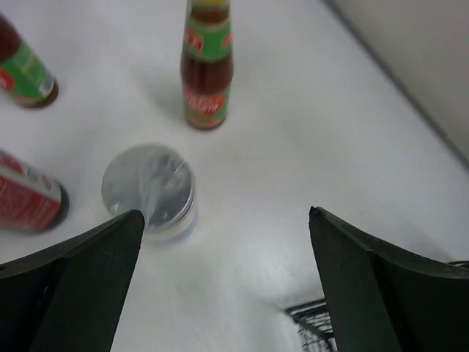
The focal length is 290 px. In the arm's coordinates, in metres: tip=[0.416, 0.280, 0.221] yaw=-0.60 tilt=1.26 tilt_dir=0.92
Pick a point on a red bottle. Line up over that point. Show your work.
Red bottle: at (26, 81)
Spot straight below the gripper: (207, 257)
Offset right in the image ≈ -0.196 m
Offset up in the image ≈ 0.169 m
Image right, in the arm's axes = (cos(yaw), sin(yaw)) = (cos(-0.60), sin(-0.60)) = (0.825, -0.565)
Image up, in the arm's axes = (-sin(yaw), cos(yaw)) = (0.565, 0.825)
Move = offset right × image right + offset up × image up = -0.196 × (0.825, -0.565) + 0.169 × (0.565, 0.825) = (-0.066, 0.250) m
Goal = tip + move = (0.416, 0.280) + (-0.066, 0.250) = (0.350, 0.530) m
Distance to move = √((-0.066)² + 0.250²) = 0.259 m
Lined up before the move (within 0.02 m)? 0.259 ≥ 0.02, so no
